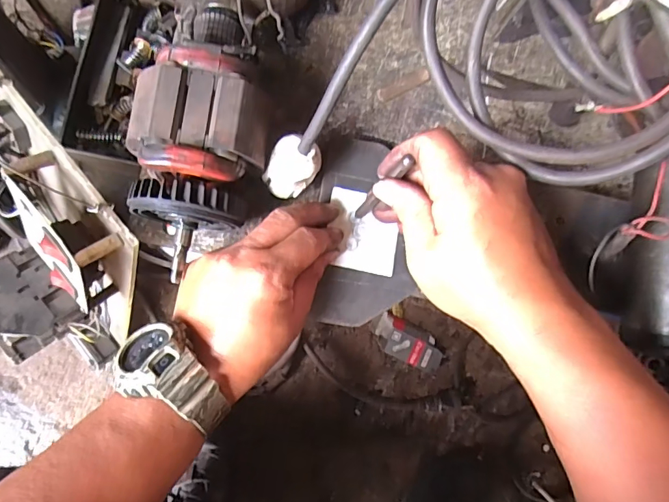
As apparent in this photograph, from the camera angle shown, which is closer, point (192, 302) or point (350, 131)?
point (192, 302)

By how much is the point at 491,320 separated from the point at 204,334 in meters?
0.168

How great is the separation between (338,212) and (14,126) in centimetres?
24.9

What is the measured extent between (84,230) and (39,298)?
22.1 cm

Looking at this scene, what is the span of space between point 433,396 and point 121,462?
0.497 meters

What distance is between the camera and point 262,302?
0.273 m

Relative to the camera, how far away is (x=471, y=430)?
655mm

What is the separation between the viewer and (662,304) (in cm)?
29.5

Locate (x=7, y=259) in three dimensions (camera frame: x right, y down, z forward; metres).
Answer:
(-0.359, 0.010, 0.468)

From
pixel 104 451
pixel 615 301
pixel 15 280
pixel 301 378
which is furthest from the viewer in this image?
pixel 301 378

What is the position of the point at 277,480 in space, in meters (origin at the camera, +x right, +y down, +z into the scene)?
(-0.078, 0.313, 0.614)

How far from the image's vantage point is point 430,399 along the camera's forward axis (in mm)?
645

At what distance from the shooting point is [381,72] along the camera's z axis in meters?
0.380

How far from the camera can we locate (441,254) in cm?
25.6

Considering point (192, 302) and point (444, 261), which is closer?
point (444, 261)

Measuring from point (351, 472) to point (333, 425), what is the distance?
0.066 m

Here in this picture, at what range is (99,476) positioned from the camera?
225mm

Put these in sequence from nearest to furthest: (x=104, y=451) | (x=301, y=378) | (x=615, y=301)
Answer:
1. (x=104, y=451)
2. (x=615, y=301)
3. (x=301, y=378)

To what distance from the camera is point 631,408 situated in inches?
9.10

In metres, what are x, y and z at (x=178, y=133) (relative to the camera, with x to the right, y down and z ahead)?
(-0.097, -0.073, 0.275)

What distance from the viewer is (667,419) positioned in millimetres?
230

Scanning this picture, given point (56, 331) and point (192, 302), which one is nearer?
point (192, 302)

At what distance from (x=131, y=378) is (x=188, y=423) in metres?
0.043
